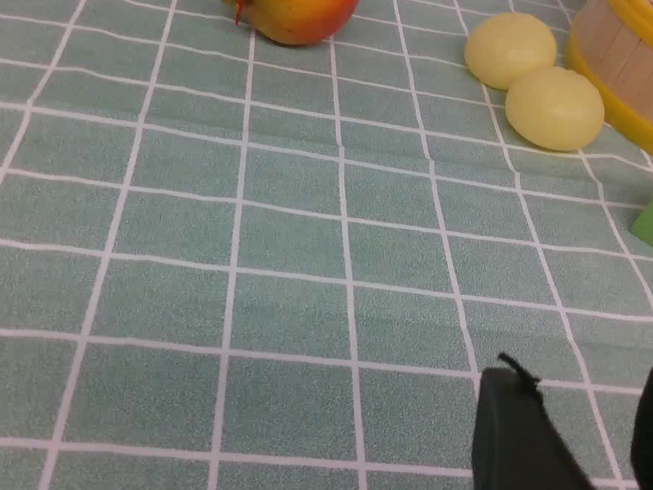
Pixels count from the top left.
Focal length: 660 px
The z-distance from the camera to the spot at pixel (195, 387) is 0.221 meters.
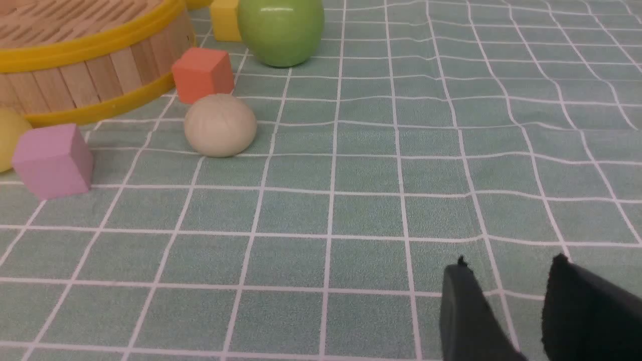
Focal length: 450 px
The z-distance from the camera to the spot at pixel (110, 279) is 0.264 meters.
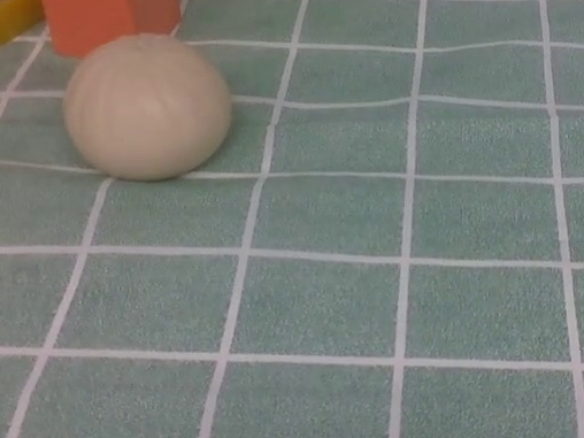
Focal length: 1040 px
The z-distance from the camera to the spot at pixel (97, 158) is 0.341 meters.
